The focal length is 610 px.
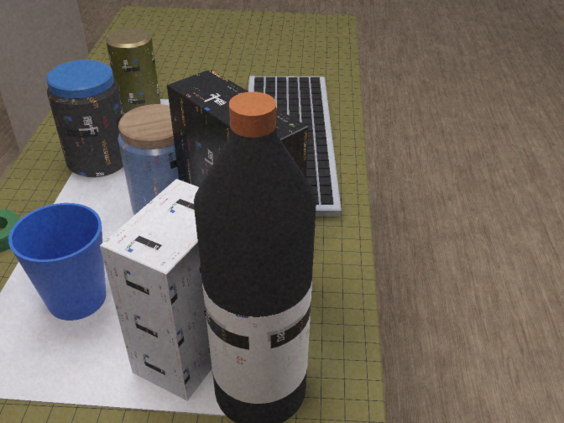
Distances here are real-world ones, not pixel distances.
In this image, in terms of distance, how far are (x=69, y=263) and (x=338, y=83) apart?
24.59 inches

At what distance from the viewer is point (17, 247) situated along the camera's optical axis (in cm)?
60.7

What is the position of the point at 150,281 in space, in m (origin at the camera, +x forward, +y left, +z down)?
(0.481, 0.103, 0.055)

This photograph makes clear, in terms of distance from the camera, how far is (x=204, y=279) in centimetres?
46.3

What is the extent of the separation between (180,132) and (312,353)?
275mm

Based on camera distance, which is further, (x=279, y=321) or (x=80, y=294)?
(x=80, y=294)

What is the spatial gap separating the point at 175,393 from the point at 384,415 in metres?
0.198

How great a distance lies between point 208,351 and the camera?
0.580m

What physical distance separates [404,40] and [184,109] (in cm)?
225.9

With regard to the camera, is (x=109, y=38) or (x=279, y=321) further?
(x=109, y=38)

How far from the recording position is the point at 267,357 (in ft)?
1.596

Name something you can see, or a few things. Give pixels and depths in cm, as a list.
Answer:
- cup (69,275): 59.6 cm
- can (133,67): 90.4 cm
- box (161,291): 48.2 cm

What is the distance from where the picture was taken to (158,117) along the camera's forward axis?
0.716 meters

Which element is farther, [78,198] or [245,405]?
[78,198]

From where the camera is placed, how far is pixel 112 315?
654 millimetres

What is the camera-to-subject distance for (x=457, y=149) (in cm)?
203.7

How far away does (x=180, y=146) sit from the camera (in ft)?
2.229

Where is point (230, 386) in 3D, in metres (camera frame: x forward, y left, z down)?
(0.523, 0.044, 0.151)
